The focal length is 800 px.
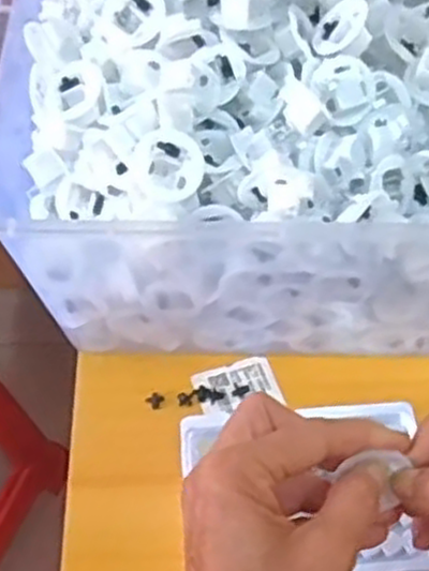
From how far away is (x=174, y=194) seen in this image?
1.332ft

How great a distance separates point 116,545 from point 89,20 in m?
0.287

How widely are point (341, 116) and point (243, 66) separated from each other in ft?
0.182

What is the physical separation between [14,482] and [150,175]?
556 mm

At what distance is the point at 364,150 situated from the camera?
1.371 ft

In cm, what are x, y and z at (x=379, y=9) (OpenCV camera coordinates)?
(9.0, -14.6, 45.9)

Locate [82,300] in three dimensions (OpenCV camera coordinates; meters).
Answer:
(-0.072, 0.010, 0.452)

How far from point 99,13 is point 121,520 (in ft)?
0.899

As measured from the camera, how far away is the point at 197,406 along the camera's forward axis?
1.575ft

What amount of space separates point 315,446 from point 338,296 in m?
0.164

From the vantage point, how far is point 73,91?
44.3 cm

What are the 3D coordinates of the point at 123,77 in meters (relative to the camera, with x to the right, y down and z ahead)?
(-0.046, -0.105, 0.446)

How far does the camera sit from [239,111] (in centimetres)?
44.0

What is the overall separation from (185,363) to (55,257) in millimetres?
108

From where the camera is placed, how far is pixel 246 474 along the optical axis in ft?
0.869

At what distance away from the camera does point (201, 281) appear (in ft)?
1.425

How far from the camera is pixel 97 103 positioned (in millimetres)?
442

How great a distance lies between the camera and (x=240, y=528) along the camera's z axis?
256 mm
